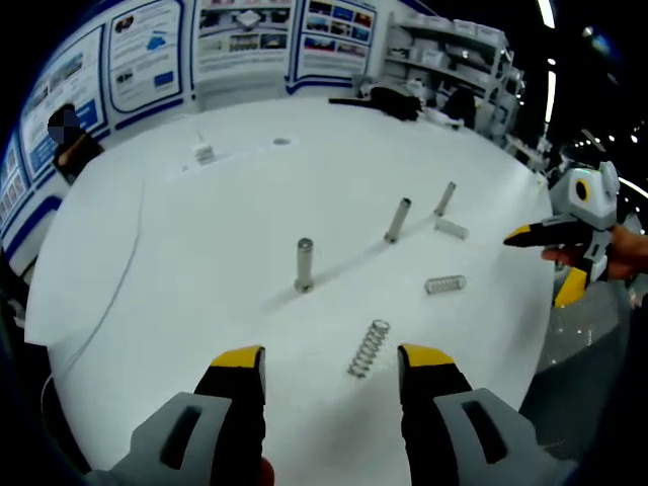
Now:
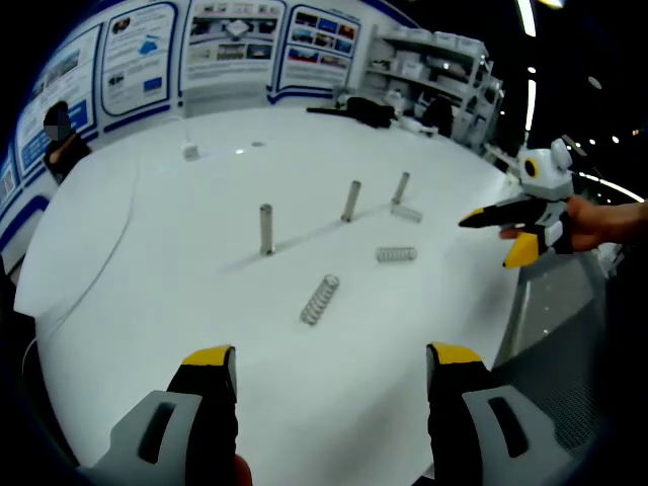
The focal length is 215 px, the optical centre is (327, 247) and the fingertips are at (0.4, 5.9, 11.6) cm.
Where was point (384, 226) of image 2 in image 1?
[429, 246]
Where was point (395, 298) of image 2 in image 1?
[444, 337]
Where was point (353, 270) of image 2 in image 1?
[402, 306]
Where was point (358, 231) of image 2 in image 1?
[404, 254]
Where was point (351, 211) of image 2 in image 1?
[397, 231]
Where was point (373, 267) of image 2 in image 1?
[421, 300]
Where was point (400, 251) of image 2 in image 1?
[449, 281]
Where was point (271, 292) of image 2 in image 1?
[313, 338]
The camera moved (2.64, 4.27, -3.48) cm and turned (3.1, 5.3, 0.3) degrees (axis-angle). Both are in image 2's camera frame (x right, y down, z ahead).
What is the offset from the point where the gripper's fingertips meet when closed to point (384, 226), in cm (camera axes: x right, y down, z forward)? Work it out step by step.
In image 1: (429, 246)
Lens distortion: small
With the camera's turn undone = (429, 246) rotated by (-3.1, -5.3, -0.3) degrees = (406, 257)
Disparity in y = 257 - 226 = 31 px
Pixels from centre = 257 - 247 = 10 px
Depth = (focal length × move down - pixels from centre × move ahead) / disparity = (215 × 4.27 - 10 × (-3.48)) / 31 = (918.05 - (-34.8)) / 31 = 952.85 / 31 = 30.7 cm
Right of the camera ≈ 8.3 cm
Down from the camera ≈ -3.1 cm
From the fingertips = (right, down, depth) - fingertips = (8.3, -3.1, 30.7) - (0.4, 5.9, 11.6) = (7.9, -9.0, 19.1) cm
Would closing now pinch that exact spot? no
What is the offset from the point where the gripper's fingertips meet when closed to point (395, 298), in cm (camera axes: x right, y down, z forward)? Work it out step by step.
In image 1: (444, 337)
Lens distortion: too large to triangulate
Depth by eye ≈ 21.4 cm
Right of the camera ≈ 7.1 cm
Down from the camera ≈ 5.3 cm
From the fingertips = (right, down, depth) - fingertips = (7.1, 5.3, 21.4) - (0.4, 5.9, 11.6) = (6.7, -0.6, 9.8) cm
Would closing now pinch that exact spot? no
